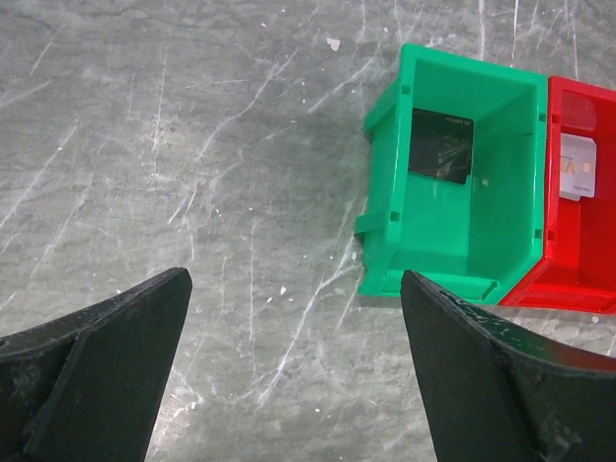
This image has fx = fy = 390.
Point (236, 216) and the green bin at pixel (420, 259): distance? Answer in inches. 6.4
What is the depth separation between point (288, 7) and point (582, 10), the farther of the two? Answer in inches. 2.4
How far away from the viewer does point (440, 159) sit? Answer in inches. 13.6
